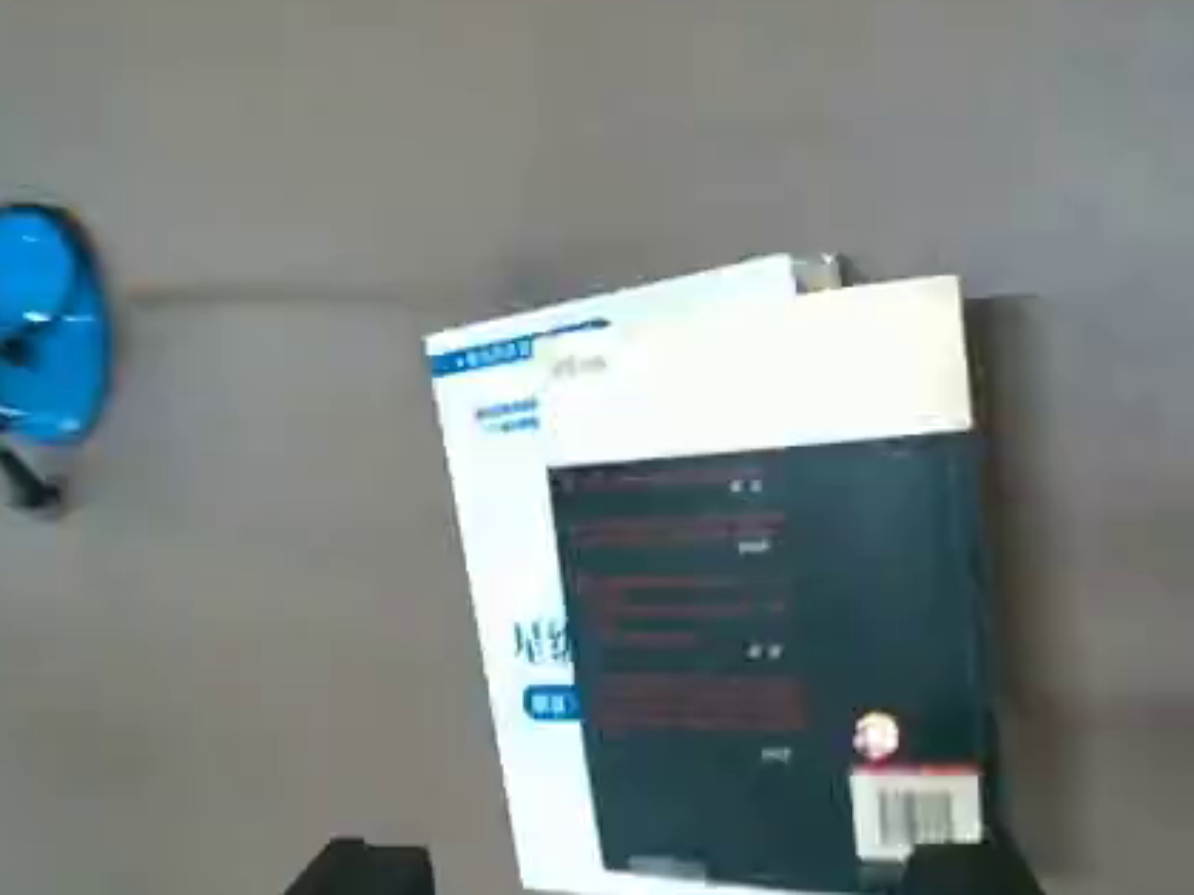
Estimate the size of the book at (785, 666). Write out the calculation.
True size: about 20.7 cm
Edges: (745, 307), (811, 892)
Size in the image = sqrt((811 - 745)^2 + (892 - 307)^2) = 589 px
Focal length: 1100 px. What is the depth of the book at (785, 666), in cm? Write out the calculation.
Distance from the camera = focal length * true size / size in the image = 1100 * 20.7 / 589 = 38.7 cm
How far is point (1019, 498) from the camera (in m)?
0.39
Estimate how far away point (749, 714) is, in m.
0.39
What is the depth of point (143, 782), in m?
0.67
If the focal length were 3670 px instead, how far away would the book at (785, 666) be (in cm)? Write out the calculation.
Distance from the camera = focal length * true size / size in the image = 3670 * 20.7 / 589 = 129.0 cm
